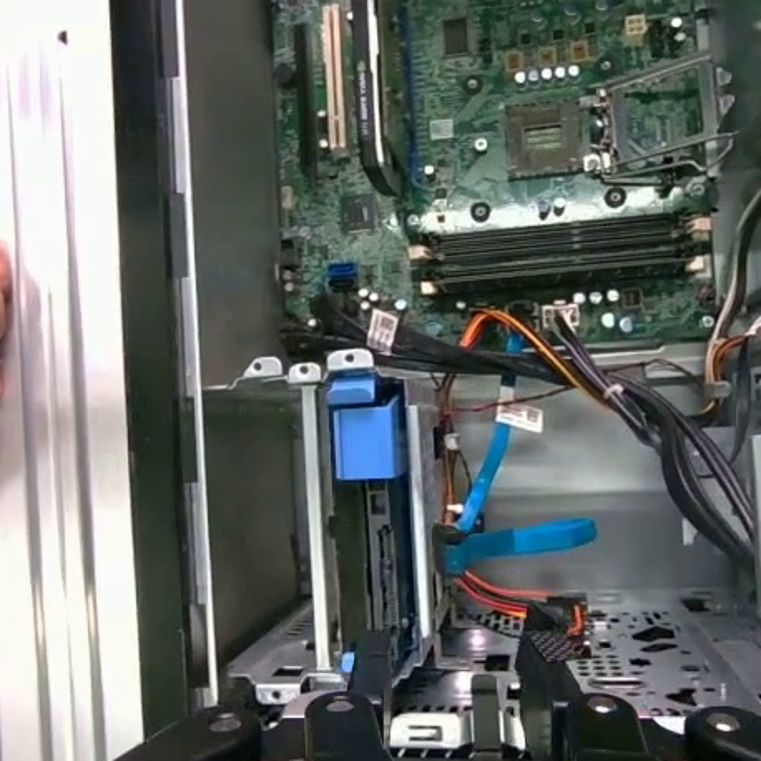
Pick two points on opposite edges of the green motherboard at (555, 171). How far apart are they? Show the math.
Actual size ≈ 24.4 cm
Opposite edges: (281, 171), (703, 171)
Size in the image = 703 - 281 = 422 px
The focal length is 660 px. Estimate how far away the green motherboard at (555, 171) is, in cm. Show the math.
Depth = focal length * actual size / size in the image = 660 * 24.4 / 422 = 38.2 cm
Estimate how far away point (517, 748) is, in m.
0.222
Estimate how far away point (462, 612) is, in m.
0.346
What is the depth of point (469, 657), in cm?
30.6
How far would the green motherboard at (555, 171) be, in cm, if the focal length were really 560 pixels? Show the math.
Depth = focal length * actual size / size in the image = 560 * 24.4 / 422 = 32.4 cm
